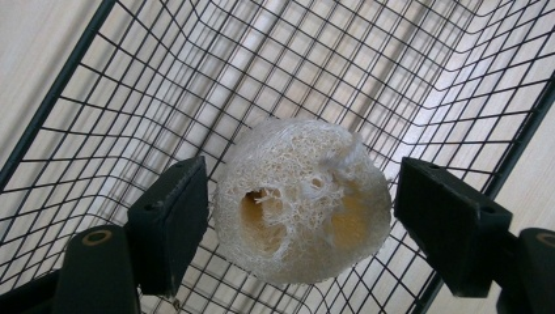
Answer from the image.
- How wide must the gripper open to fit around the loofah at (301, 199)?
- The loofah at (301, 199): about 56mm.
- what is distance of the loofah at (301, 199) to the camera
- Depth: 93mm.
